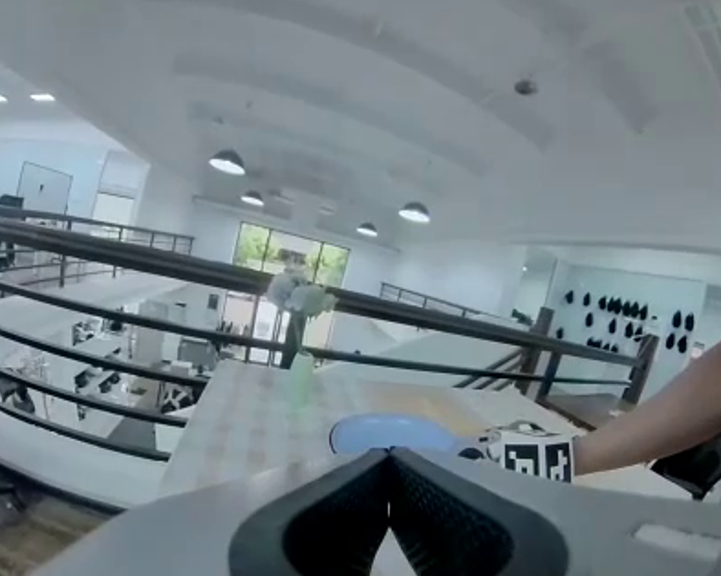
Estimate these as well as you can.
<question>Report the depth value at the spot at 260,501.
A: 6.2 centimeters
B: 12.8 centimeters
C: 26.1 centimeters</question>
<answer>A</answer>
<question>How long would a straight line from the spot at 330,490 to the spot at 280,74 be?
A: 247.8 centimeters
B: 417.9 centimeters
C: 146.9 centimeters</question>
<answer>B</answer>
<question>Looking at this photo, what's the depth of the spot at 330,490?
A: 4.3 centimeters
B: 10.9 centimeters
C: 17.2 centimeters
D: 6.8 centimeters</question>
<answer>D</answer>
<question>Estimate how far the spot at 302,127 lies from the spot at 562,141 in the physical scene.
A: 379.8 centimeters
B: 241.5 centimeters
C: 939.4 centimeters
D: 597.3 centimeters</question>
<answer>A</answer>
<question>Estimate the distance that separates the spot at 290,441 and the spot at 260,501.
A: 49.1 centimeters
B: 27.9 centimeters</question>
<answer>A</answer>
